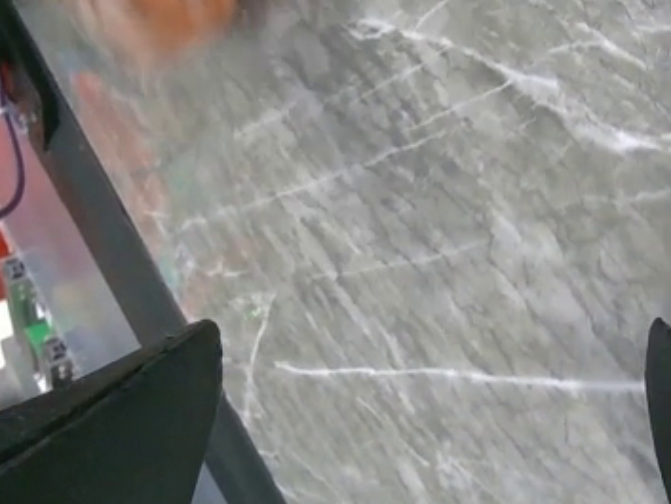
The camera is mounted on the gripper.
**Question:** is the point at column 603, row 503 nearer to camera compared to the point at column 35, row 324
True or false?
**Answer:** True

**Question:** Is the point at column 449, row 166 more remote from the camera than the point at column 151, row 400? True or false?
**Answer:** True

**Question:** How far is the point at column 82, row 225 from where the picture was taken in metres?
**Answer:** 0.62

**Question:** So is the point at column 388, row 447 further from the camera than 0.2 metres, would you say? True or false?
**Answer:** True

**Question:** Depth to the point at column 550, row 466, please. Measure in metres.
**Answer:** 0.22

